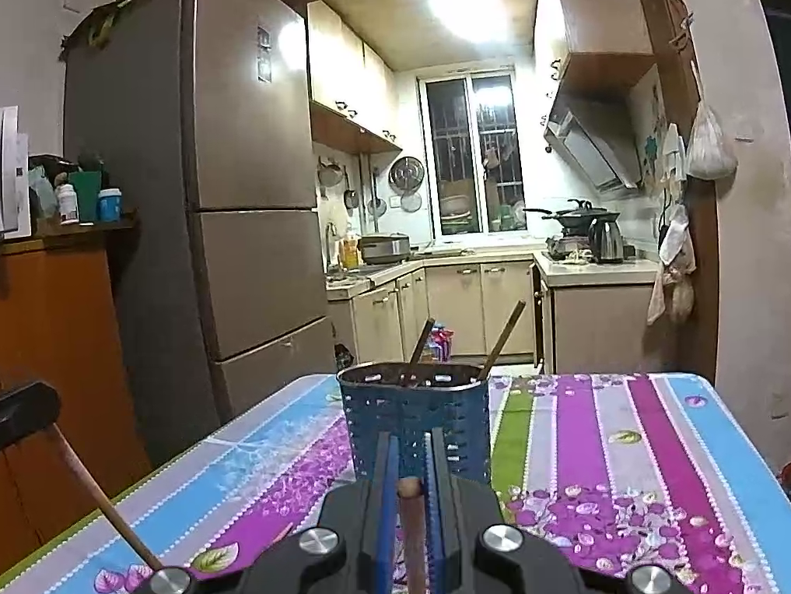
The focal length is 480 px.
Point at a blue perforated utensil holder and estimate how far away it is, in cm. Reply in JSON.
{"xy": [445, 395], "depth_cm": 42.3}
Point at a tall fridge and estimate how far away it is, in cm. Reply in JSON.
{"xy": [194, 93], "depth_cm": 92.5}
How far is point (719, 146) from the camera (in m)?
1.214
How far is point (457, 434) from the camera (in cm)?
43.1
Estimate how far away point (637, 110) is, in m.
1.957
